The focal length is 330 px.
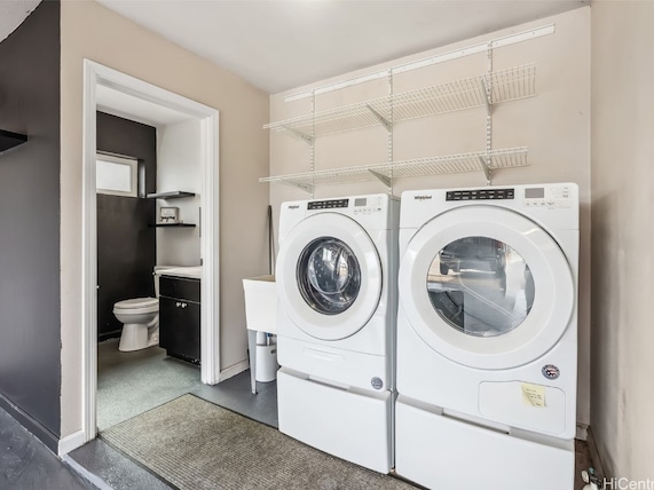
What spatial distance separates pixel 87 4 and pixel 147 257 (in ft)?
8.74

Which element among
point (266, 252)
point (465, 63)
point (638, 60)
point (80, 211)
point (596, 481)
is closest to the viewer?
point (638, 60)

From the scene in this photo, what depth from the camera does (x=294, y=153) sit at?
270cm

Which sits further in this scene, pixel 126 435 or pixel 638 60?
pixel 126 435

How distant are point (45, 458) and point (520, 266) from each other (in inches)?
93.2

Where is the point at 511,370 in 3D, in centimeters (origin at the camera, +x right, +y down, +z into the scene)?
(68, 46, 120)

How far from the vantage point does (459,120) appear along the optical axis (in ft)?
6.66

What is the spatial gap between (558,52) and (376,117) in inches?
40.5

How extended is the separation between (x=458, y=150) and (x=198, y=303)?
7.08 feet

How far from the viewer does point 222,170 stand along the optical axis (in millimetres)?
2440

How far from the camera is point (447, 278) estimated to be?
138 centimetres

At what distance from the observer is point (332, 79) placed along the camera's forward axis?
2.52m

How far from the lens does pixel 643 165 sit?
97 cm

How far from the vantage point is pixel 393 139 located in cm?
225

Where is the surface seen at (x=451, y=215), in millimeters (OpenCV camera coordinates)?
(497, -116, 1305)

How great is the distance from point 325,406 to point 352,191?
147cm

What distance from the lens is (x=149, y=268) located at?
12.6 feet

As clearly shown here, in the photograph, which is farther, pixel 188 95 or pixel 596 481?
pixel 188 95

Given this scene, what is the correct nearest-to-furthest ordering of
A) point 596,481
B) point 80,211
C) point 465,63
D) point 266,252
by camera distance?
point 596,481 → point 80,211 → point 465,63 → point 266,252

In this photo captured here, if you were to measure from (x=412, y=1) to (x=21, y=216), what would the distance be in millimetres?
2478

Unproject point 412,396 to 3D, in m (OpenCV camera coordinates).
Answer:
(0.37, 0.65, 1.41)

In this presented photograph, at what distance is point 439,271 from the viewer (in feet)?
4.53

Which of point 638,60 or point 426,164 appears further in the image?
point 426,164
